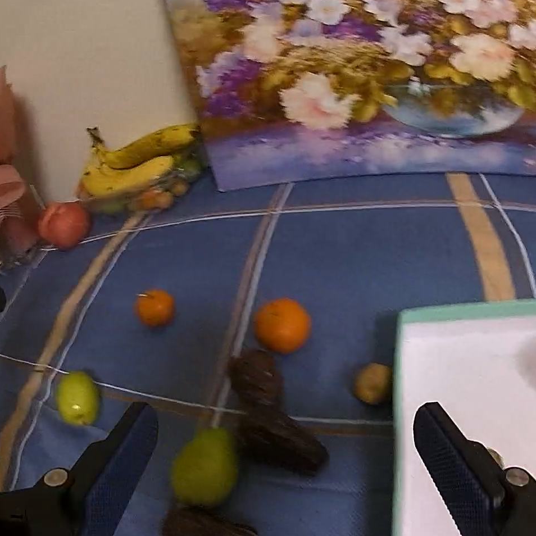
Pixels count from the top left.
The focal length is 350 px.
To list the dark wrinkled fruit at (192,532) after the flower painting when naming things across the image from one edge to the other, which edge, right or left, do you begin at? Answer: right
If the column index for the flower painting were accidentally copied from the dark wrinkled fruit at (192,532), would it be too small or too large, with columns numbered left to right? Answer: too small
Suppose a cable pulls the orange at (283,322) and the dark wrinkled fruit at (192,532) toward the lens at the same speed. Does the orange at (283,322) arrive first? Answer: no
Would the flower painting need a longer hook than the dark wrinkled fruit at (192,532) to pull it in to the camera? Answer: yes
